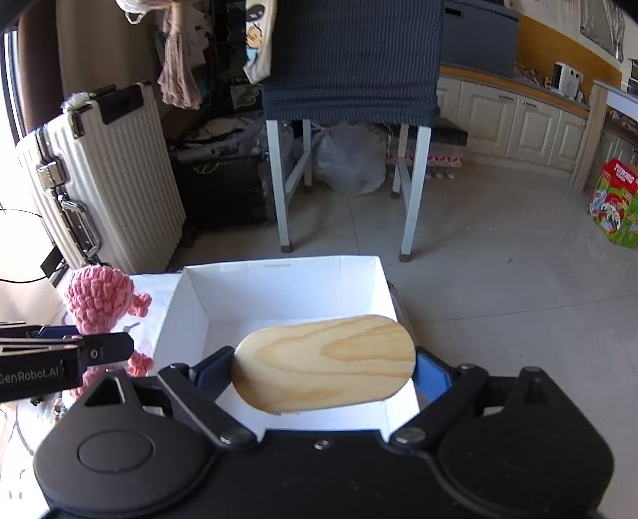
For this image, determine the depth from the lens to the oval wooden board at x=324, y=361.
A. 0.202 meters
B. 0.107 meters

B.

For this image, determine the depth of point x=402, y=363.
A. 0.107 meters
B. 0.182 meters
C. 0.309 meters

A.

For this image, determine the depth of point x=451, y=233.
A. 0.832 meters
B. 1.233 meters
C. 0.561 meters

A.

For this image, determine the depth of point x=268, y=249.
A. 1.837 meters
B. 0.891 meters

B.

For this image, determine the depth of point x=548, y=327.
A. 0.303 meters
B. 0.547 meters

B.

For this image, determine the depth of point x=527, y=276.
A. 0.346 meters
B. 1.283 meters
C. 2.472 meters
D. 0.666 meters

D.

